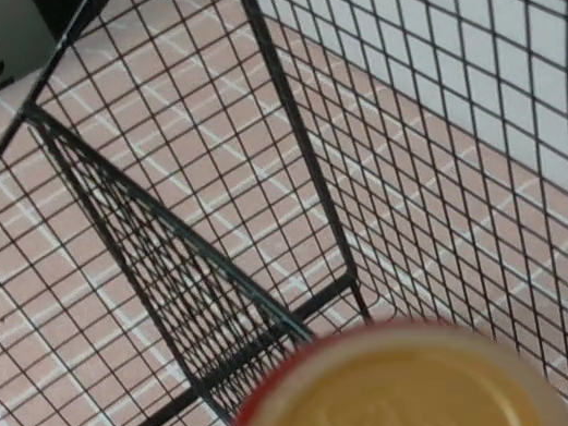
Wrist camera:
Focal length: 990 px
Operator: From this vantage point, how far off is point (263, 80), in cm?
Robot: approx. 70.0 cm
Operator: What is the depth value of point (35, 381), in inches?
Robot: approx. 21.7 in
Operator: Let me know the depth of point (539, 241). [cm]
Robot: approx. 50.2 cm
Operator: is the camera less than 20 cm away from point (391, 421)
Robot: yep
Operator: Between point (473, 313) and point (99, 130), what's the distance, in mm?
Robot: approx. 342 mm
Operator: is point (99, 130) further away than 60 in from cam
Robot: nope
